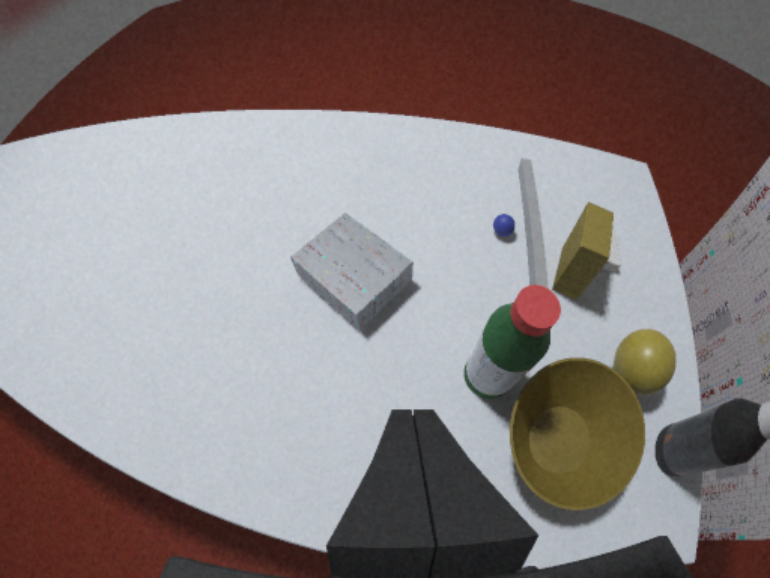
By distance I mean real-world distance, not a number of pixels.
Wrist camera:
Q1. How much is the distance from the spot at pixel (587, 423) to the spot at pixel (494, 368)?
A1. 137mm

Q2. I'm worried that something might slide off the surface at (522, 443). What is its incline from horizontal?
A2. 56 deg

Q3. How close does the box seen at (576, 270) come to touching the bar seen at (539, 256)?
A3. 12mm

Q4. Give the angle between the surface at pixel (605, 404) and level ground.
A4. 57 deg

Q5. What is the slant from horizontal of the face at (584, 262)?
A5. 90 deg

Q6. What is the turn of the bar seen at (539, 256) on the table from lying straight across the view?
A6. 82 deg

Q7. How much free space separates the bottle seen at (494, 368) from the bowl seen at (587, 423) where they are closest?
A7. 5mm

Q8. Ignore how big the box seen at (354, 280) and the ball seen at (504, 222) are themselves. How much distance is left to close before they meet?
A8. 113mm

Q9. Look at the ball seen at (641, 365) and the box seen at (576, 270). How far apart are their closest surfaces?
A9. 66mm

